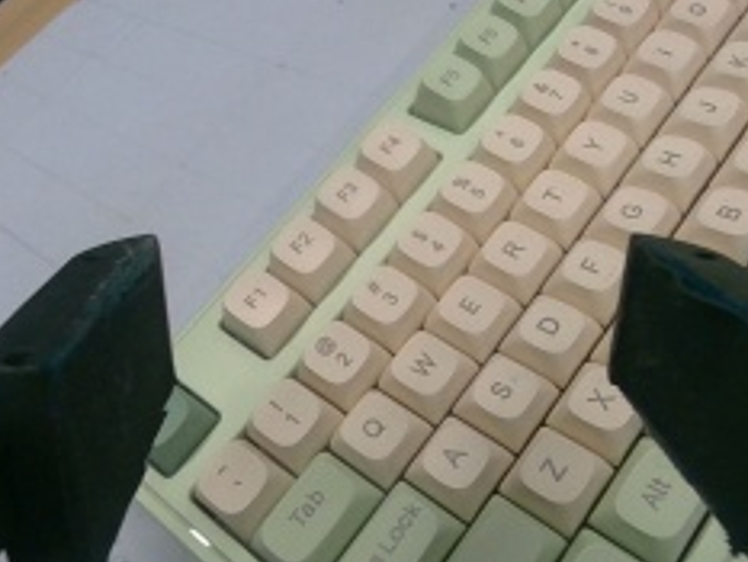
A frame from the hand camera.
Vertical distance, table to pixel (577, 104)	1.3 inches
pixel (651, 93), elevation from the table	1.2 inches
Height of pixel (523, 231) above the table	1.2 inches
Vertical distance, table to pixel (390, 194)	1.3 inches
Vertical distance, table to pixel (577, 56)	1.4 inches
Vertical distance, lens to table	6.9 inches
